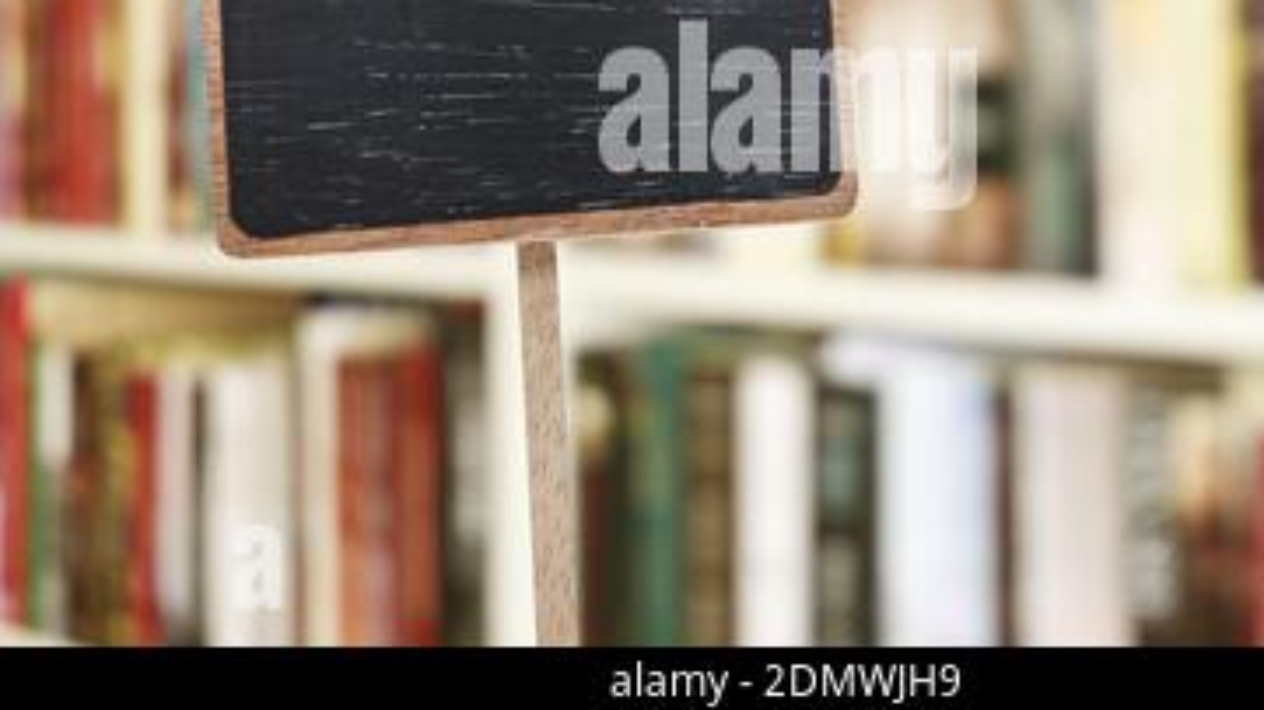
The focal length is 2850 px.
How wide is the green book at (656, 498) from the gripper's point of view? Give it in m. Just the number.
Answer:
0.03
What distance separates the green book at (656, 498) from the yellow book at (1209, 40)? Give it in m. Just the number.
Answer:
0.38
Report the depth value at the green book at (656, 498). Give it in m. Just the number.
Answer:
1.43
